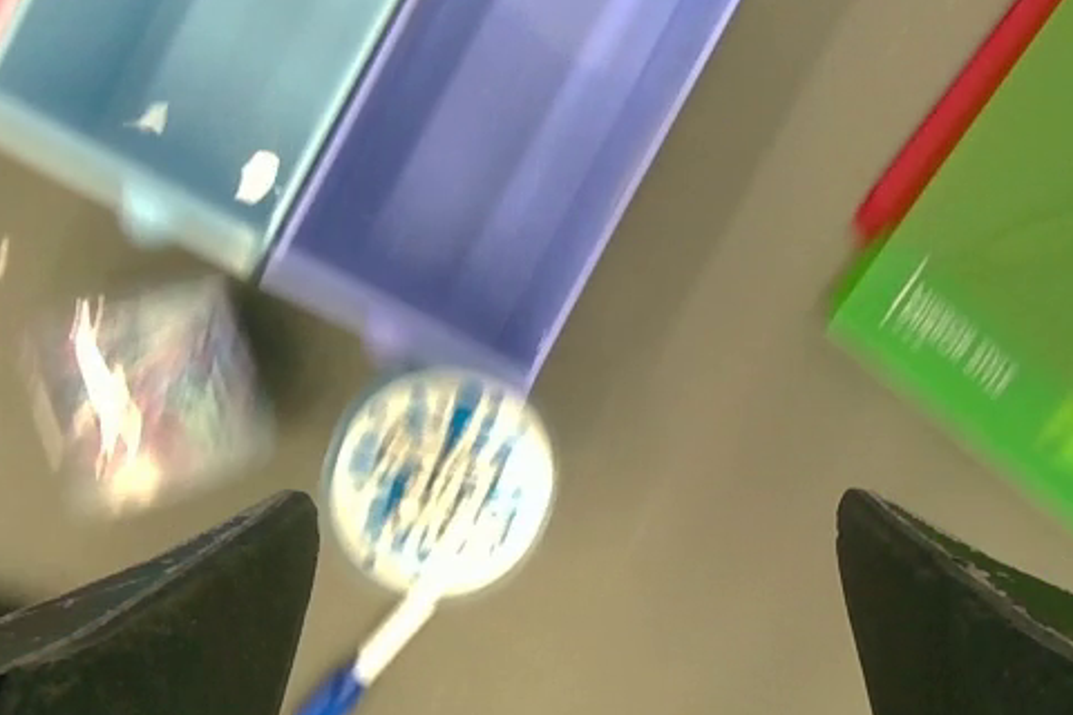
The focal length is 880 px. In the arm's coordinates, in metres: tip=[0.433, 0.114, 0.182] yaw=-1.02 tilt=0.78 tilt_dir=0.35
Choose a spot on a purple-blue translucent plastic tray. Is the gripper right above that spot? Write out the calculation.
Purple-blue translucent plastic tray: at (553, 70)
Spot straight below the gripper: (512, 424)
Error right in the image ~ 0.021 m
Error up in the image ~ 0.110 m
Image right, in the arm's axes = (cos(yaw), sin(yaw)) = (cos(-1.02), sin(-1.02)) = (0.523, -0.852)
Image up, in the arm's axes = (-sin(yaw), cos(yaw)) = (0.852, 0.523)
Move = error right * image right + error up * image up = 0.021 * (0.523, -0.852) + 0.110 * (0.852, 0.523) = (0.105, 0.040) m
Goal = tip + move = (0.433, 0.114) + (0.105, 0.040) = (0.538, 0.154) m
Length of the move = sqrt(0.105**2 + 0.040**2) = 0.112 m
Lined up (within 0.02 m)? 0.112 >= 0.02, so no
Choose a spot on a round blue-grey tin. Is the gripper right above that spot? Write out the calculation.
Round blue-grey tin: at (441, 479)
Spot straight below the gripper: (512, 424)
Error right in the image ~ -0.019 m
Error up in the image ~ -0.014 m
Image right, in the arm's axes = (cos(yaw), sin(yaw)) = (cos(-1.02), sin(-1.02)) = (0.523, -0.852)
Image up, in the arm's axes = (-sin(yaw), cos(yaw)) = (0.852, 0.523)
Move = error right * image right + error up * image up = -0.019 * (0.523, -0.852) + (-0.014) * (0.852, 0.523) = (-0.022, 0.009) m
Goal = tip + move = (0.433, 0.114) + (-0.022, 0.009) = (0.411, 0.123) m
Length of the move = sqrt((-0.022)**2 + 0.009**2) = 0.024 m
Lined up (within 0.02 m)? 0.024 >= 0.02, so no
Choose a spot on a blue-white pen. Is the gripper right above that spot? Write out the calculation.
Blue-white pen: at (356, 669)
Spot straight below the gripper: (512, 424)
Error right in the image ~ -0.048 m
Error up in the image ~ -0.097 m
Image right, in the arm's axes = (cos(yaw), sin(yaw)) = (cos(-1.02), sin(-1.02)) = (0.523, -0.852)
Image up, in the arm's axes = (-sin(yaw), cos(yaw)) = (0.852, 0.523)
Move = error right * image right + error up * image up = -0.048 * (0.523, -0.852) + (-0.097) * (0.852, 0.523) = (-0.108, -0.010) m
Goal = tip + move = (0.433, 0.114) + (-0.108, -0.010) = (0.325, 0.104) m
Length of the move = sqrt((-0.108)**2 + (-0.010)**2) = 0.108 m
Lined up (within 0.02 m)? 0.108 >= 0.02, so no
